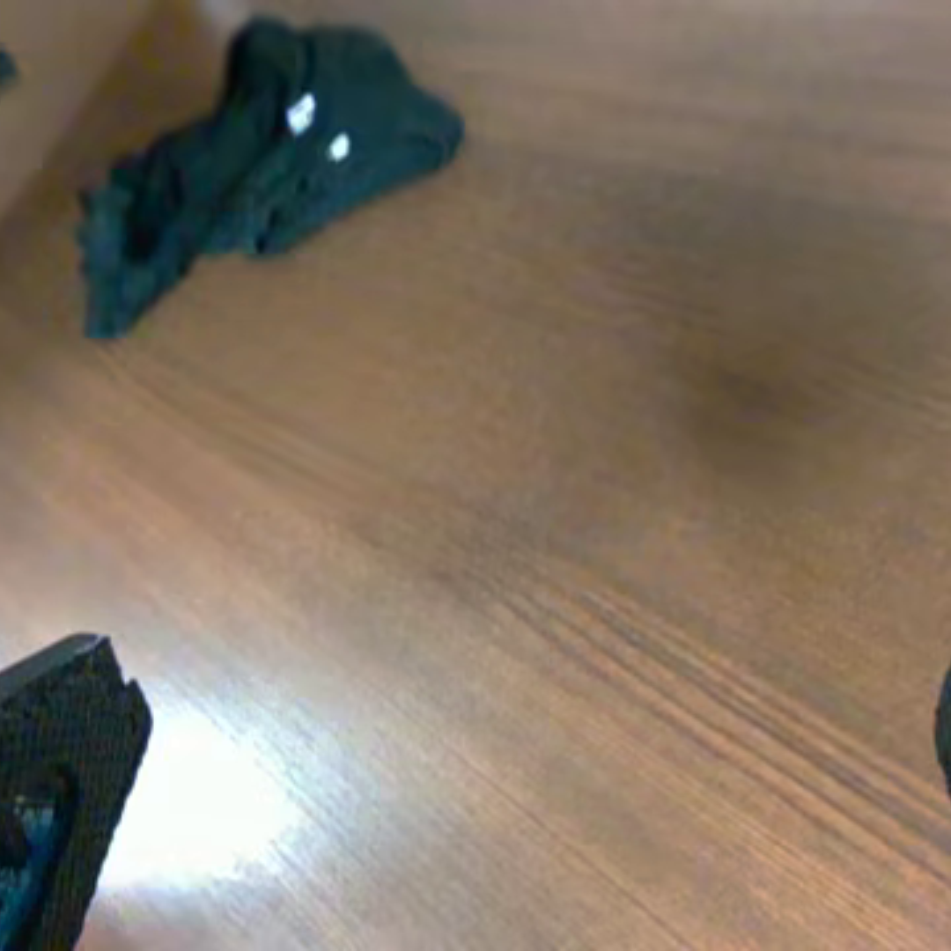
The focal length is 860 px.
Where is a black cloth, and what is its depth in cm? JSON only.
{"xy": [323, 130], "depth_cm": 63.4}
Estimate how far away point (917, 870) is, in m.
0.315
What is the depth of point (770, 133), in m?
0.484
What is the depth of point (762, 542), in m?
0.391
